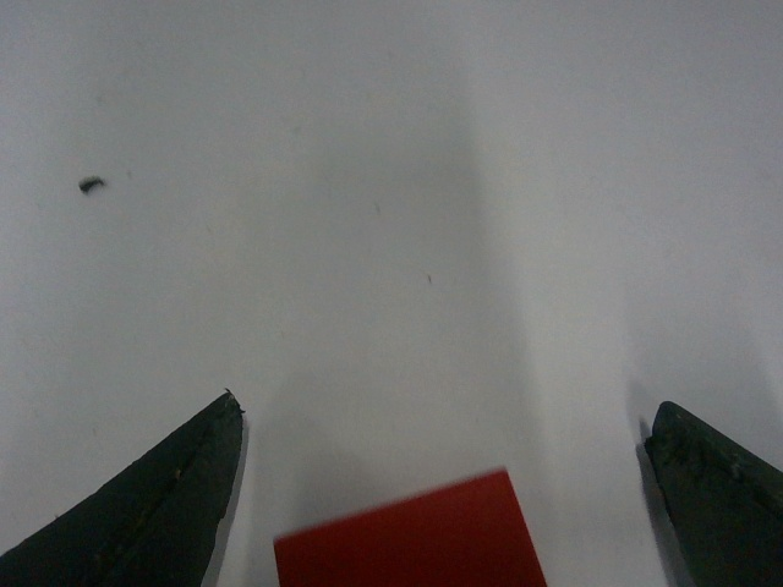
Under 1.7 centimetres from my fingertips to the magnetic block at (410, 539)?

no

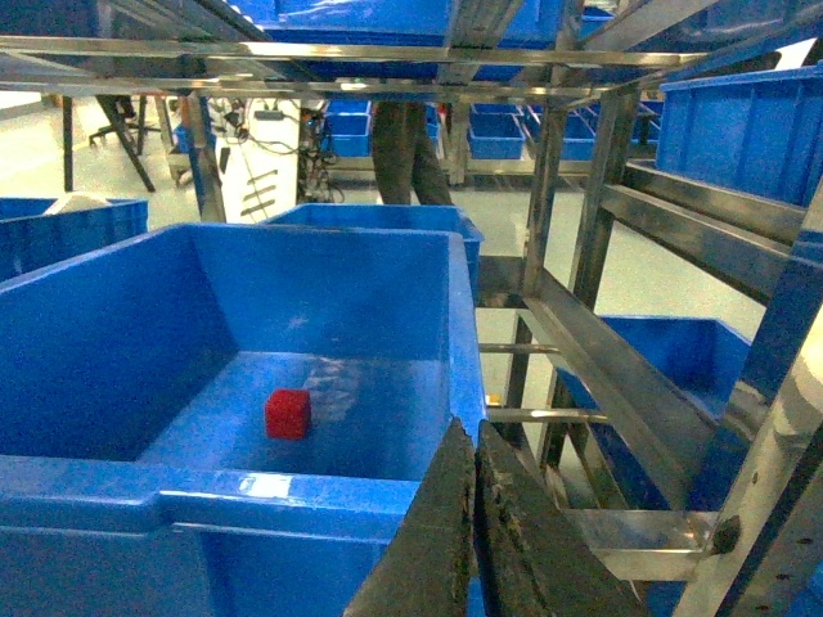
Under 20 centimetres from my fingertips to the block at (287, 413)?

no

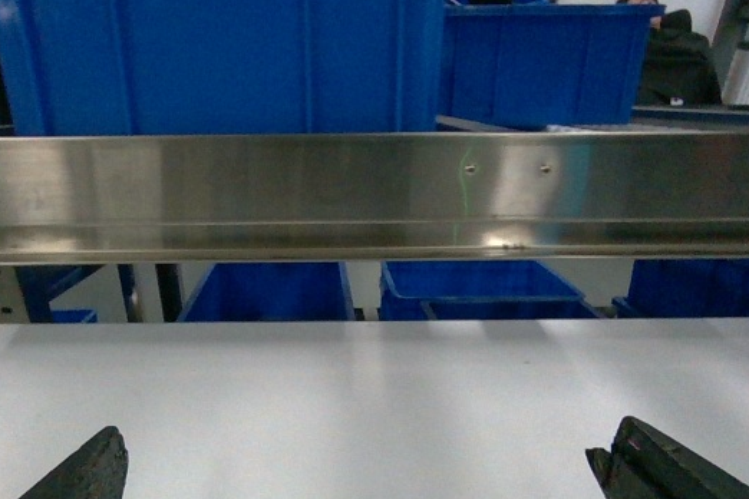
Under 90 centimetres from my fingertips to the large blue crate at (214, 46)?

yes

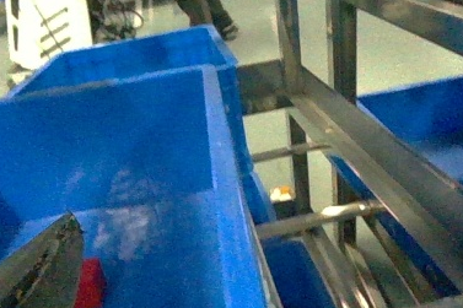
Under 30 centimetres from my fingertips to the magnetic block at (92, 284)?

no

